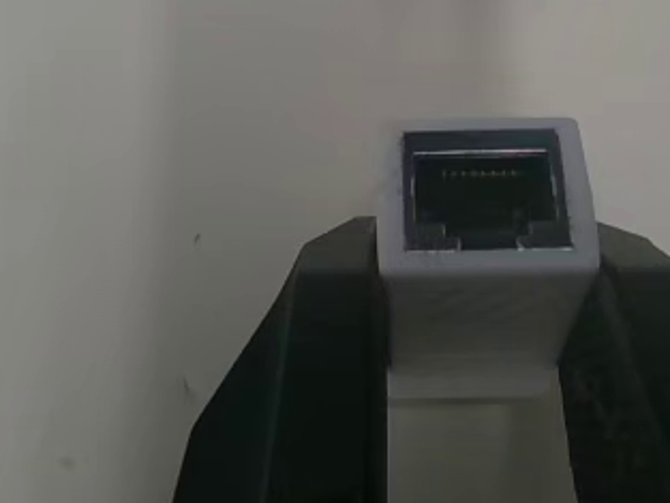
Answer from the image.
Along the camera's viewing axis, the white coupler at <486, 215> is 79 millimetres out.
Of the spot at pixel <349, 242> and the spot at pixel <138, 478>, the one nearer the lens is the spot at pixel <349, 242>.
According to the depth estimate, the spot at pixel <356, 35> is 128 millimetres from the camera.
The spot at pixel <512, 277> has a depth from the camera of 78 millimetres.
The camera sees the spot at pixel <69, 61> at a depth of 130 millimetres.
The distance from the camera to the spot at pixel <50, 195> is 126 millimetres.
